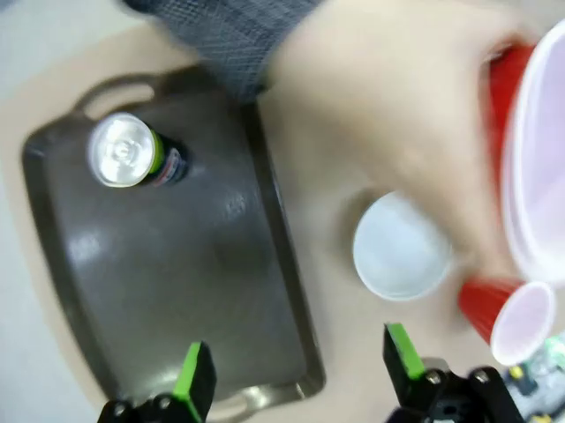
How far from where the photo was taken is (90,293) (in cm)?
32.1

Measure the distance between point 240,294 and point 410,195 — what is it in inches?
8.47

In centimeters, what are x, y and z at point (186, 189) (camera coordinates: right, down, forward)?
(-8.9, -3.0, 31.4)

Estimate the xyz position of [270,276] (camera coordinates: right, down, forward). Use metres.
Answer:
(-0.005, 0.060, 0.330)

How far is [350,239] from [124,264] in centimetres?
25.0

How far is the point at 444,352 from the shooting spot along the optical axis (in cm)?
38.8

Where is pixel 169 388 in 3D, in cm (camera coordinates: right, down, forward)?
(-13.3, 21.3, 34.8)

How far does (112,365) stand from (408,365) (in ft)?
1.220

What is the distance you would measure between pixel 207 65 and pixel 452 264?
37.4cm

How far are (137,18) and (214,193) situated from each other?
0.218 m

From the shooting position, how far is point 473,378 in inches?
3.16

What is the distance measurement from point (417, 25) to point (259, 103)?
20.3 cm

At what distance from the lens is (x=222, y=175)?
1.032 feet

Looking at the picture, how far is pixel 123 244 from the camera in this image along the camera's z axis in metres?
0.317

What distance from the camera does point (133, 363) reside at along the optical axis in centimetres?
33.9

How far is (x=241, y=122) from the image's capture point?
309 mm

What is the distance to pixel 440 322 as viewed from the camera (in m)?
0.379

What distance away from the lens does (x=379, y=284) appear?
1.104 feet
